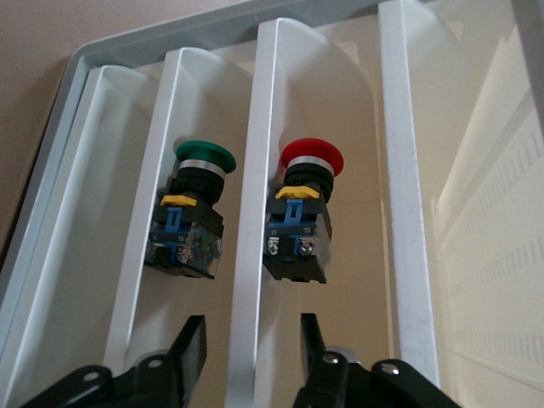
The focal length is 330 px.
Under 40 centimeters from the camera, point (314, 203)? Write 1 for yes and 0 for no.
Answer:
1
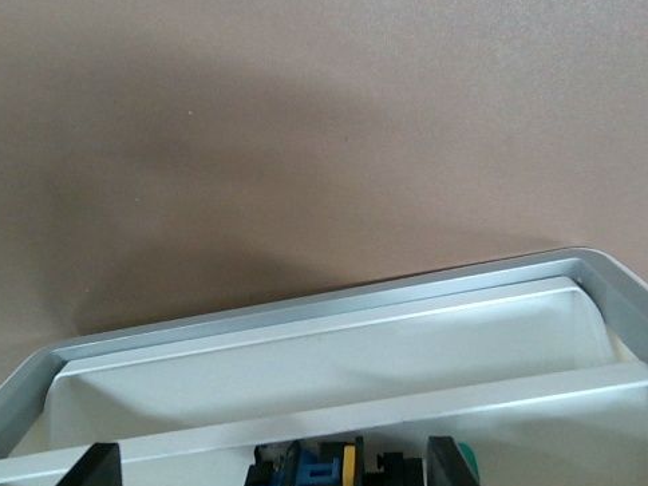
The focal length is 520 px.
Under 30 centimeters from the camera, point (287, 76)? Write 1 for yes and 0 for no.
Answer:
1
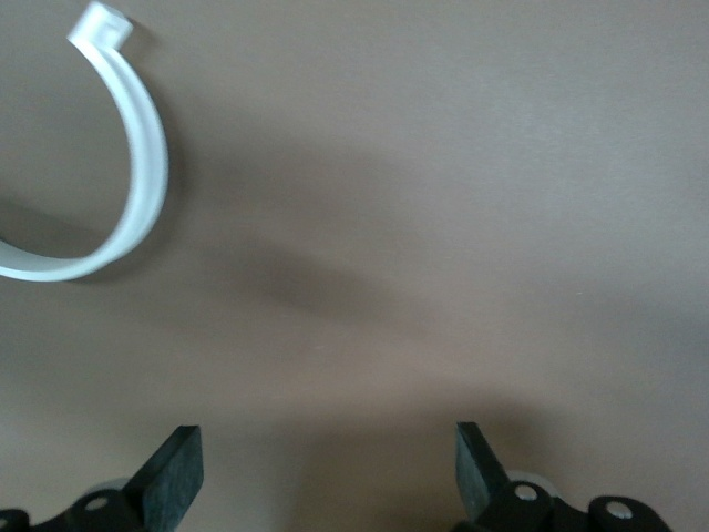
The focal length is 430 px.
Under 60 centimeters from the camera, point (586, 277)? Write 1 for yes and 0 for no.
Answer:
1
